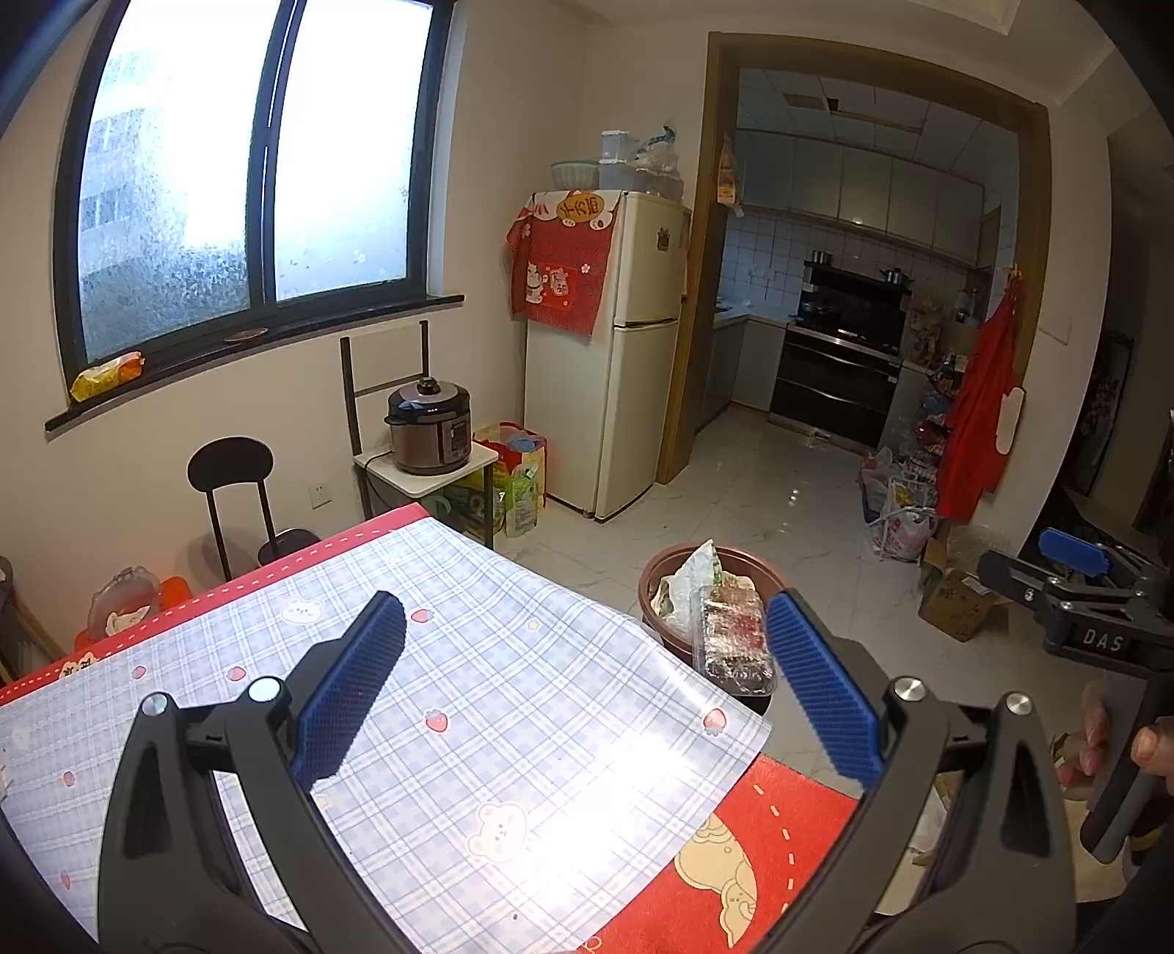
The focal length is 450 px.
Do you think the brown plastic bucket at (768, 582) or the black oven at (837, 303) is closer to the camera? the brown plastic bucket
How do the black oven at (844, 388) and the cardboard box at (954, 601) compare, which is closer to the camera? the cardboard box
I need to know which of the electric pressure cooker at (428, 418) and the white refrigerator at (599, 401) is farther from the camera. the white refrigerator
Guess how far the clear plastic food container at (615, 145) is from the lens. 134.4 centimetres
